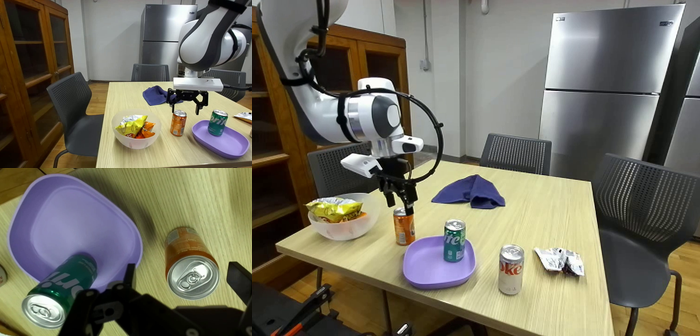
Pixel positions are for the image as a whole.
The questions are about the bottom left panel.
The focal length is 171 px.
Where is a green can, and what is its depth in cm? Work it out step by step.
Position in the image: (68, 280)
Opposite edges: (34, 323), (86, 253)
Apparent size = √((86 - 34)² + (323 - 253)²) = 87 px
Physical size ≈ 12.2 cm
Distance from the camera = focal length × physical size / apparent size = 171 × 12.2 / 87 = 24.0 cm
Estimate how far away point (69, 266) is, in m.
0.246
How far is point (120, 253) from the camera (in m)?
0.285
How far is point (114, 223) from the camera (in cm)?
26.5
